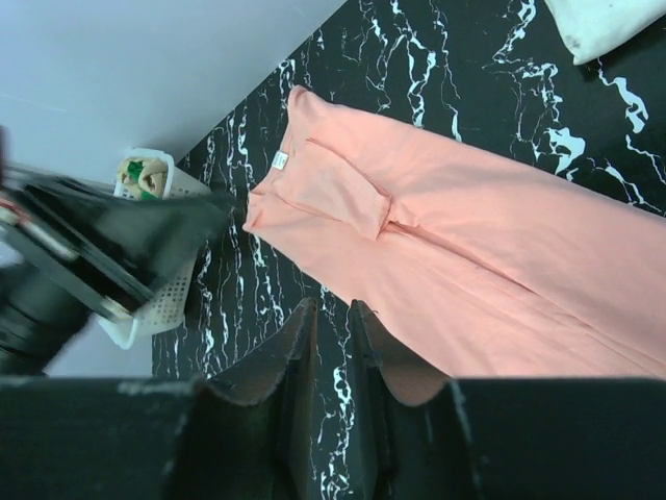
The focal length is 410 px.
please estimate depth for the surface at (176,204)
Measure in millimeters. 257 mm
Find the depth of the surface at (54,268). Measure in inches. 9.0 in
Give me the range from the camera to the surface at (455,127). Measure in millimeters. 432 mm
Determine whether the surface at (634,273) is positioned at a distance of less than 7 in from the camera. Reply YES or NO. NO
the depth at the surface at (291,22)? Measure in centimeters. 60.7 cm
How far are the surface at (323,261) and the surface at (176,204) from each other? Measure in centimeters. 29.4 cm
